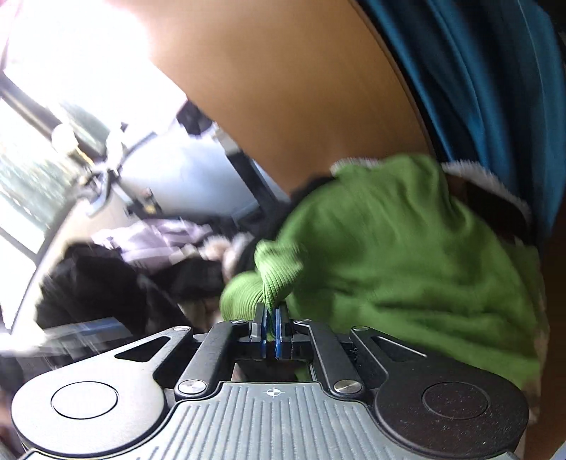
The photo places point [465, 290] at a depth of 17 cm.
The distance between the camera and point [328, 185] comes out to 30 cm.
Given point [219, 447] and point [374, 68], the farther one from the lens is point [374, 68].
Seen from the camera, of point [327, 204] and point [318, 426] the further one is point [327, 204].
